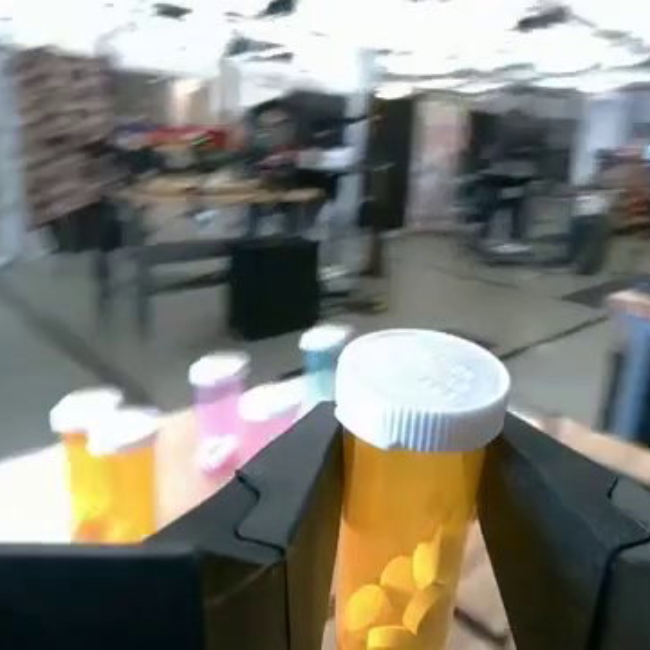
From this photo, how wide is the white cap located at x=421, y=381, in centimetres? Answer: 2.6 cm
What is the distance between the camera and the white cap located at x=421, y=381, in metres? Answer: 0.088 m
